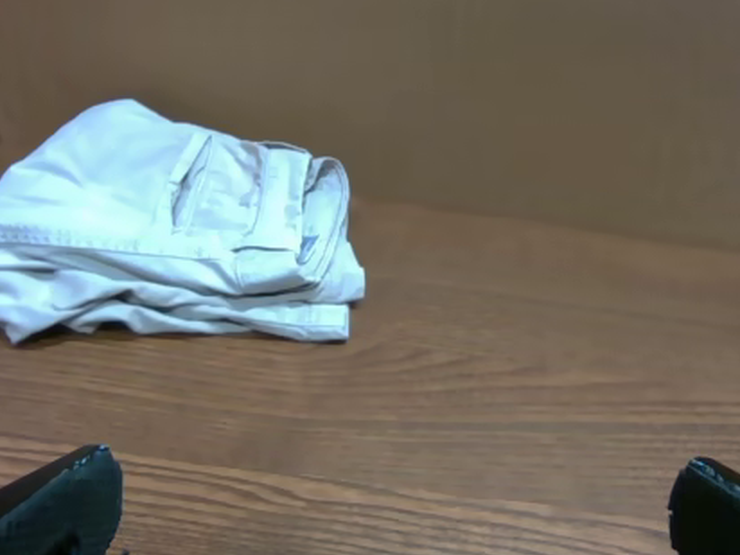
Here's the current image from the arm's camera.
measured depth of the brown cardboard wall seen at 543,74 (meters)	0.529
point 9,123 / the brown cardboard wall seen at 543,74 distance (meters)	0.536
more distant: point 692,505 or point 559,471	point 559,471
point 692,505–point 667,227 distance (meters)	0.585
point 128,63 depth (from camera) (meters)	0.563
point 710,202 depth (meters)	0.582
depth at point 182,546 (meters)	0.260
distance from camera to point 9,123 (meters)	0.612
